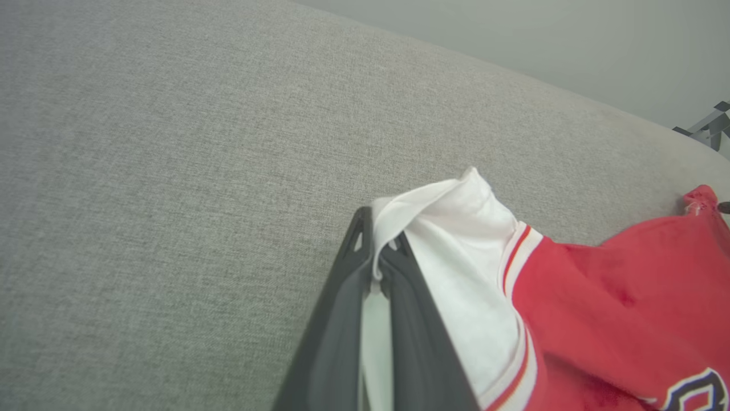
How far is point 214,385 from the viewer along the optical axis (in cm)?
10.9

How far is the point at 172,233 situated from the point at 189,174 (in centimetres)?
3.5

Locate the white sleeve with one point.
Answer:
(457, 240)

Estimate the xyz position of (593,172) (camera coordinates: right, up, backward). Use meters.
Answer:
(0.210, 0.021, -0.248)

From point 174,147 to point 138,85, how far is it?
6.2 centimetres

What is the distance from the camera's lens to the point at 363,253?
8.1 cm

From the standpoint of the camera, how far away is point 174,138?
0.161 m

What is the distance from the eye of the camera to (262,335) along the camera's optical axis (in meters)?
0.121

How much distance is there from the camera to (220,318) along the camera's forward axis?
0.121 meters

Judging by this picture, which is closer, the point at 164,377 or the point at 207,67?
the point at 164,377

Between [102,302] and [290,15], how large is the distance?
0.286 metres

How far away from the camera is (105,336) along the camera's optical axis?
0.107 meters

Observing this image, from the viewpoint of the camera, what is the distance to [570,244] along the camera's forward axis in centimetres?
18.3

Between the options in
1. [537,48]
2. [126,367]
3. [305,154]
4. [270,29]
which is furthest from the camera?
[537,48]

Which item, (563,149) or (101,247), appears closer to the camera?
(101,247)

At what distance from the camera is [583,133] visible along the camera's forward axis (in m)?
0.290

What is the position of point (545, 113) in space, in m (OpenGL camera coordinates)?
(0.195, 0.088, -0.293)

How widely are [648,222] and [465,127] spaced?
169 mm
